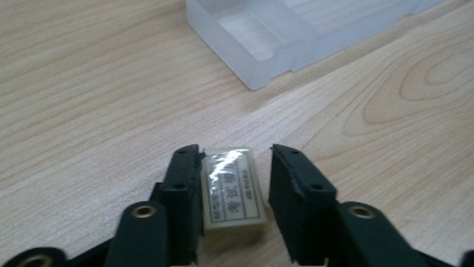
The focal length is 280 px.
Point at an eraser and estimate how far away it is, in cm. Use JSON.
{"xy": [233, 205], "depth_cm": 10.0}
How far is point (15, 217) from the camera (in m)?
0.108
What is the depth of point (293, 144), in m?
0.130
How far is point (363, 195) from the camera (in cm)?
11.8
